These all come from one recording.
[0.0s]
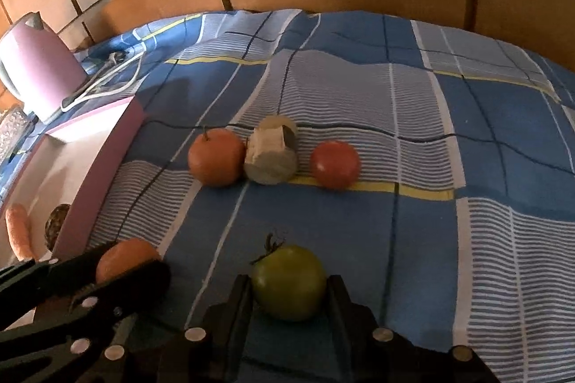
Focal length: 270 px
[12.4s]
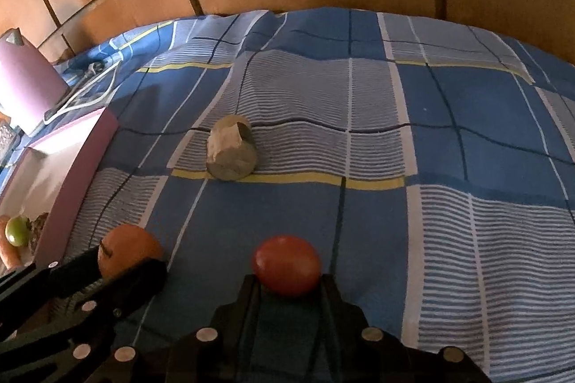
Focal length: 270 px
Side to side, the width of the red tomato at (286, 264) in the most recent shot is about 3 cm.
